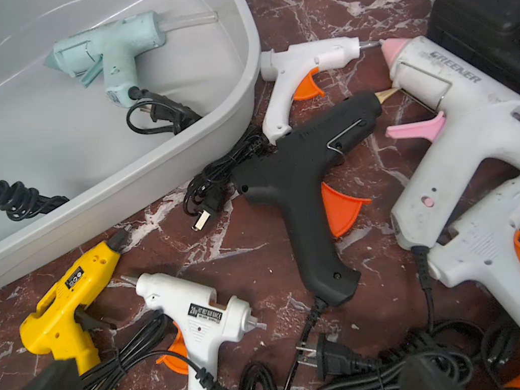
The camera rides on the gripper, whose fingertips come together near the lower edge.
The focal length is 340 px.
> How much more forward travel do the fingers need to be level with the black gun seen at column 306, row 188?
0.193m from the fingertips.
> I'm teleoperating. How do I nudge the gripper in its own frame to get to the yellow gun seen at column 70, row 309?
The gripper should go 0.155m left, 0.149m down and 0.167m forward.
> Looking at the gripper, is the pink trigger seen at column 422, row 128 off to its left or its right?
I'd say right.
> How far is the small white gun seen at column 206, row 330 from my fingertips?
The gap is 0.193m.
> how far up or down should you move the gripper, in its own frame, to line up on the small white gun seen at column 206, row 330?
Move 0.136m down.
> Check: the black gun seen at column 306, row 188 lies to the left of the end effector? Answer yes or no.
no
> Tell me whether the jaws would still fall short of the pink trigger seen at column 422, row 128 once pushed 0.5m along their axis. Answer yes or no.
no
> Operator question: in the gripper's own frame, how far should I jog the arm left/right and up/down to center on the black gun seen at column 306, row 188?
The in-plane displacement from the gripper axis to the black gun seen at column 306, row 188 amounts to 0.056m right and 0.044m down.
